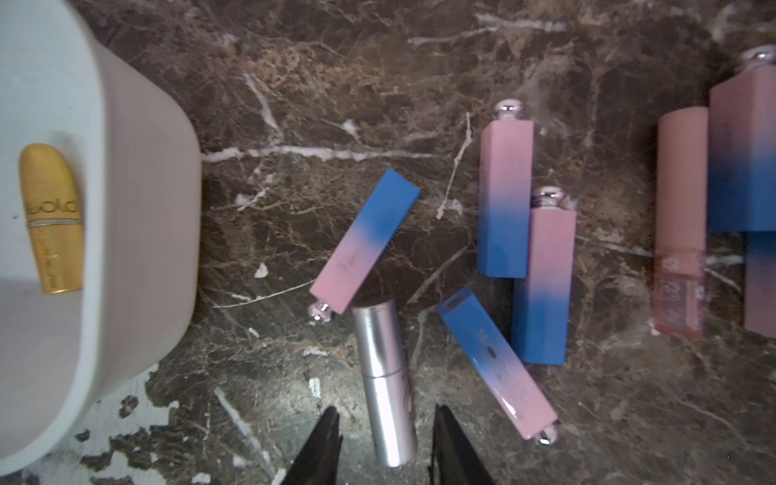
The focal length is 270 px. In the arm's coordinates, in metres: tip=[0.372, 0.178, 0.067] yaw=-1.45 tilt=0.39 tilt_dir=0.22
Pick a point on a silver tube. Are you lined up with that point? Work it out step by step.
Silver tube: at (378, 339)
Spot straight below the gripper: (389, 348)
Gap right in the image ≈ -0.004 m
Gap up in the image ≈ 0.005 m
Image right, in the arm's axes = (cos(yaw), sin(yaw)) = (cos(-1.45), sin(-1.45)) = (0.121, -0.993)
Image up, in the arm's axes = (-sin(yaw), cos(yaw)) = (0.993, 0.121)
Move = gap right × image right + gap up × image up = -0.004 × (0.121, -0.993) + 0.005 × (0.993, 0.121) = (0.004, 0.005) m
Target = tip + move = (0.372, 0.178) + (0.004, 0.005) = (0.376, 0.183) m
Length of the move = √(0.004² + 0.005²) = 0.006 m
Lined up (within 0.02 m)? 0.006 < 0.02, so yes
